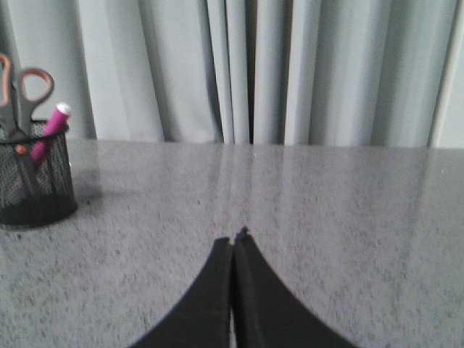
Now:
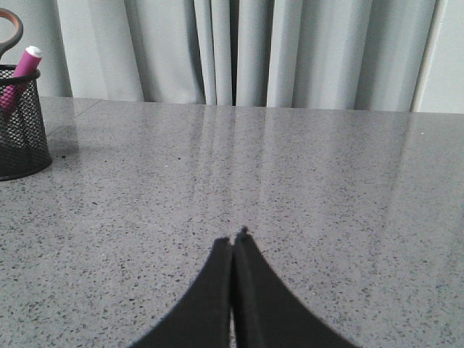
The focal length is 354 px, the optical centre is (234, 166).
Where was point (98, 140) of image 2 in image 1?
[121, 183]
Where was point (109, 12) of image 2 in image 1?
[133, 60]
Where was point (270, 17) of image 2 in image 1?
[285, 60]
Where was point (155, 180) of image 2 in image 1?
[175, 227]
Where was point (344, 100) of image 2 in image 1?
[360, 137]
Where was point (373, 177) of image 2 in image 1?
[393, 222]
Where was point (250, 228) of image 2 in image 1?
hidden
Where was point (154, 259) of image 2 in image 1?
hidden
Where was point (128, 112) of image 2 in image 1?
[149, 153]
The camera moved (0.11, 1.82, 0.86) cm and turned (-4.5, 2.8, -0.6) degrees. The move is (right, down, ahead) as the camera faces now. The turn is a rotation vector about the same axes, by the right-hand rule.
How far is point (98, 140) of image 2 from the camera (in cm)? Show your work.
In image 1: (121, 183)
Lens distortion: small
With the camera's turn undone = (121, 183) rotated by (4.5, -2.8, 0.6) degrees = (102, 154)
Parallax in y = 154 - 140 = 14 px
Pixels from centre = 154 - 166 = -12 px
Depth = (focal length * move down - pixels from centre * move ahead) / parallax = (354 * 1.82 - (-12) * 0.86) / 14 = (644.28 - (-10.32)) / 14 = 654.6 / 14 = 46.8 cm
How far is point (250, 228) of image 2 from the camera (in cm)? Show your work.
In image 1: hidden, so can't triangulate
Depth by eye: about 28.7 cm
